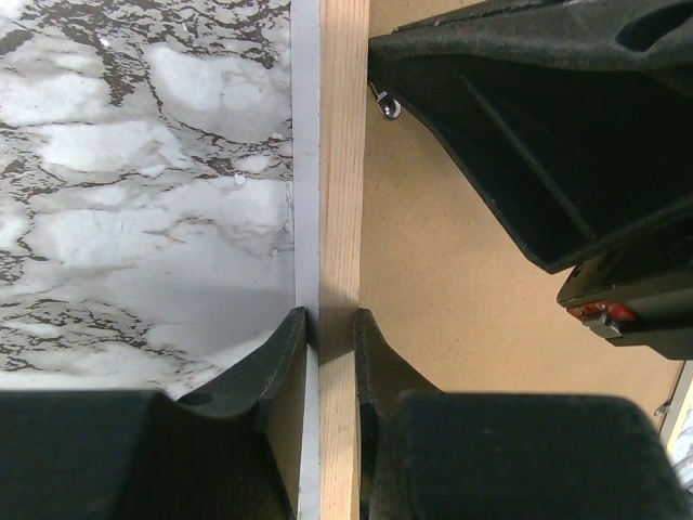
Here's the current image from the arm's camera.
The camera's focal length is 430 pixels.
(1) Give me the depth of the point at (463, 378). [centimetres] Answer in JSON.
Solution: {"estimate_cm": 20.4}
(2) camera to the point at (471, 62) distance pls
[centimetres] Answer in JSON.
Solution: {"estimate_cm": 9.4}
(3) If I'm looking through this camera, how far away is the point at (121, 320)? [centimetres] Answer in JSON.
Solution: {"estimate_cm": 12.7}
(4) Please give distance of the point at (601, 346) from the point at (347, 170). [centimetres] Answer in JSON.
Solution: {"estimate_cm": 21.5}
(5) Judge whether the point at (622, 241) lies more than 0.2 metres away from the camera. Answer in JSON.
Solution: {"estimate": false}
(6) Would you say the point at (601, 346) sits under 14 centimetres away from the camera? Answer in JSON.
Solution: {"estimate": false}
